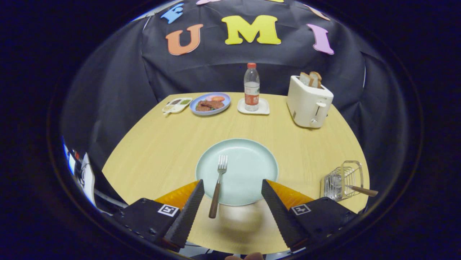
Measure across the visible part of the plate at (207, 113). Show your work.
Actual size ≈ 20.2 cm
Edges: (190, 109), (230, 99)
Apparent size = √((230 - 190)² + (109 - 99)²) = 41 px
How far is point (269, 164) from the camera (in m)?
0.28
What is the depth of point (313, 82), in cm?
31.8
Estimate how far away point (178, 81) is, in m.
0.75
